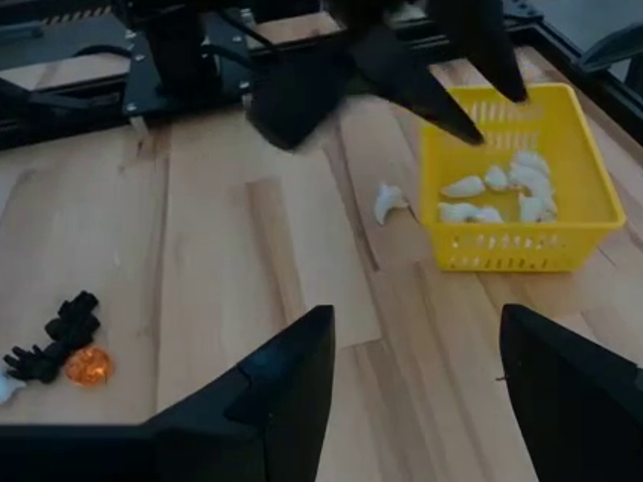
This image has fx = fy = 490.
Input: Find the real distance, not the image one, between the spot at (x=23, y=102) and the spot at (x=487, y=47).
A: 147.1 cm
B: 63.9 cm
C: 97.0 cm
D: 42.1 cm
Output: D: 42.1 cm
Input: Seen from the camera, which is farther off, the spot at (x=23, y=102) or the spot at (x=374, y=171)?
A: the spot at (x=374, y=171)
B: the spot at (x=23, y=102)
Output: B: the spot at (x=23, y=102)
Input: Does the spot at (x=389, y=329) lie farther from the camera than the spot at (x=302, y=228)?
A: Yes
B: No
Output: B: No
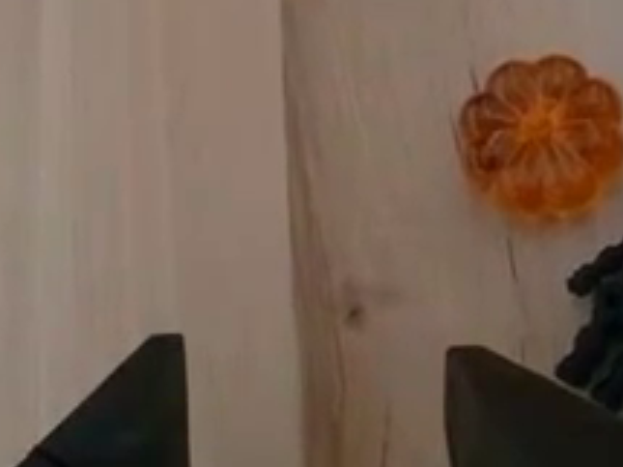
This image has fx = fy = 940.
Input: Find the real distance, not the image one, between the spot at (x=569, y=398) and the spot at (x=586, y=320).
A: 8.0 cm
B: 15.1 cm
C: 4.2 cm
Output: C: 4.2 cm
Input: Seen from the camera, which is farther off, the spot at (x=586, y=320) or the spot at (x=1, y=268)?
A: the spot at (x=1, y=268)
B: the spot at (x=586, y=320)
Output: A: the spot at (x=1, y=268)
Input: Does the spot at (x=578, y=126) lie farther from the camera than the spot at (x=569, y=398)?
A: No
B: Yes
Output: B: Yes
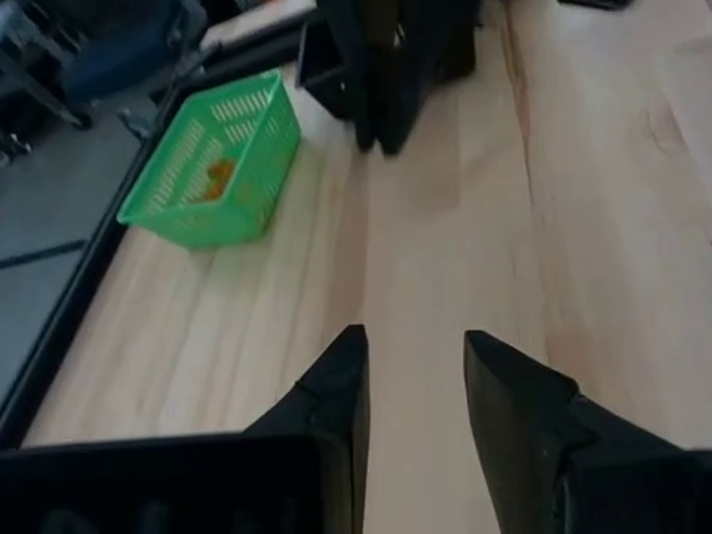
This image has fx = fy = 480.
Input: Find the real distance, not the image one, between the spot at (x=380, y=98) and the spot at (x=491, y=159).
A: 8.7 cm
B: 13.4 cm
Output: B: 13.4 cm
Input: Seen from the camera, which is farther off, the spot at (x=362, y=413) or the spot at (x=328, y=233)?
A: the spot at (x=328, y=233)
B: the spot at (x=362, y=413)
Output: A: the spot at (x=328, y=233)
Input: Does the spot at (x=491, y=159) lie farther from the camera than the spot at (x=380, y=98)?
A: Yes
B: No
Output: A: Yes
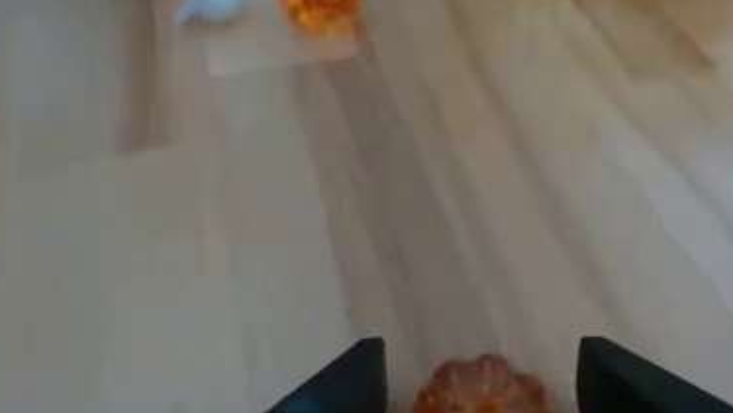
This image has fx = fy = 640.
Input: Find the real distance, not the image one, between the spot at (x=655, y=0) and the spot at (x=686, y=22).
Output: 1.4 cm.
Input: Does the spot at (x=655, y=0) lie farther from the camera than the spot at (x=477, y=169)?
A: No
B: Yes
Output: B: Yes
